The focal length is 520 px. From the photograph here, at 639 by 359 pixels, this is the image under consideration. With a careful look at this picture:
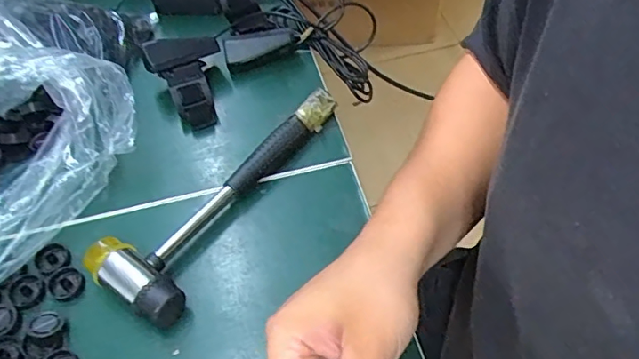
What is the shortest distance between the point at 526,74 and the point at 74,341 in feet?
1.150

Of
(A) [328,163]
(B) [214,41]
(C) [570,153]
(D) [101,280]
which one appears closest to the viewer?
(C) [570,153]

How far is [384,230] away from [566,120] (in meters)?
0.116

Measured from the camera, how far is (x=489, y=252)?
1.006ft

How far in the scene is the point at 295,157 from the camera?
18.08 inches

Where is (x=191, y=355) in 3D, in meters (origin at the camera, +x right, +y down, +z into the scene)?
(-0.090, 0.124, 0.370)

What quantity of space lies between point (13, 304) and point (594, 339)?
0.384 m

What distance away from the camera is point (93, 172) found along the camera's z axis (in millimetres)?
433

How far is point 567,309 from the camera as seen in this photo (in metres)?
0.250

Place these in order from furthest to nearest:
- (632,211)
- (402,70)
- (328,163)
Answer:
(402,70) → (328,163) → (632,211)

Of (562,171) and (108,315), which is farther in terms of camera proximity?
(108,315)

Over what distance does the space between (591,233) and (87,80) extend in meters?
0.397

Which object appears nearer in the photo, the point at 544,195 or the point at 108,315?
the point at 544,195

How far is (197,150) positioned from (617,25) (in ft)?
1.158

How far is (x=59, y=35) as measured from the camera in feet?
1.615

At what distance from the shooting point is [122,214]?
1.444ft

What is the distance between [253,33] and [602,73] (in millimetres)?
359

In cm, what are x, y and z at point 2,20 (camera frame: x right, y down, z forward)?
(-29.0, -14.5, 47.8)

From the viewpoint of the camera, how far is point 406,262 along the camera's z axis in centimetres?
29.5

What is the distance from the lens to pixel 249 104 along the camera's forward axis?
509mm

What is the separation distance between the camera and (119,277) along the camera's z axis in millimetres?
372

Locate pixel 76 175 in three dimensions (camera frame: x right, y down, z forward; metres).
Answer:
(-0.199, -0.003, 0.428)

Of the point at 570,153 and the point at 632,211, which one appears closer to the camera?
the point at 632,211
